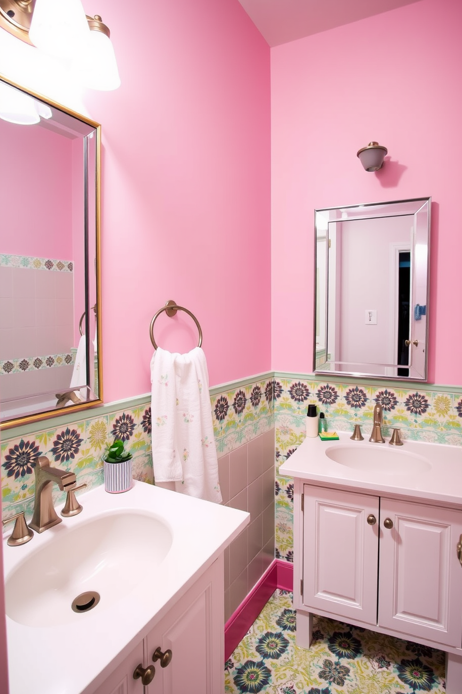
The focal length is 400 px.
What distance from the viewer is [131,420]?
122 centimetres

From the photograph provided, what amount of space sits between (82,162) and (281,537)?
1938 mm

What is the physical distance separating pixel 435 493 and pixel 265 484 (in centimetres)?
88

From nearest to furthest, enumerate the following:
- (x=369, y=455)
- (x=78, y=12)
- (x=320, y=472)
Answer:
(x=78, y=12) → (x=320, y=472) → (x=369, y=455)

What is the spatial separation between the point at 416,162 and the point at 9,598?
6.63 ft

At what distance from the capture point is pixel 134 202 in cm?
123

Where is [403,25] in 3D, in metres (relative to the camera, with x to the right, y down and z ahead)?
(0.75, -1.39, 1.73)

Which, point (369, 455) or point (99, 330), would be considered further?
point (369, 455)

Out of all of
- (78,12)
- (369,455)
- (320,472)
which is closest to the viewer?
(78,12)

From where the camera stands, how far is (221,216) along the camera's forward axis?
1.66 m

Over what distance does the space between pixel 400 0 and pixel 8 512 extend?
2.34m

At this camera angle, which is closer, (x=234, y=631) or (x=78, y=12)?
(x=78, y=12)

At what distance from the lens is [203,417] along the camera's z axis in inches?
52.1

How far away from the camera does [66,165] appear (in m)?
1.03

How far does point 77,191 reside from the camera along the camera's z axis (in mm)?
1056

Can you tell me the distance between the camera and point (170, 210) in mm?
1375

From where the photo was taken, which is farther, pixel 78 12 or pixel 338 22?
pixel 338 22

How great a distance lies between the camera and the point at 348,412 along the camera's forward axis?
1.92 meters

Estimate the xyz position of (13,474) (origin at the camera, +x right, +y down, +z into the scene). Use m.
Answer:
(-0.49, 0.29, 0.91)

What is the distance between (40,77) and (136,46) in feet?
1.39

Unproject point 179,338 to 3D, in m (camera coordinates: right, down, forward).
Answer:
(-0.18, -0.03, 1.43)

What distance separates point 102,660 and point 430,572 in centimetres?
128

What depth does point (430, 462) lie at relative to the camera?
5.19 feet
